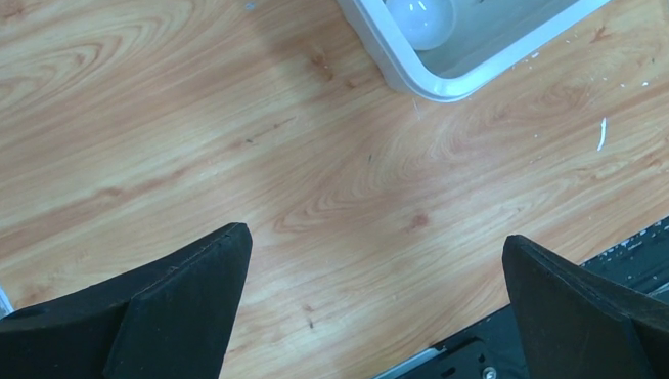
<question>Point to the white dome, then give the depth in cm. Answer NOT_FOUND if you can't see it.</question>
<answer>x=422, y=11, 38 cm</answer>
<question>In this picture, how far from the camera is pixel x=85, y=241? Give it in cm. Round it. Number only.</question>
<answer>40</answer>
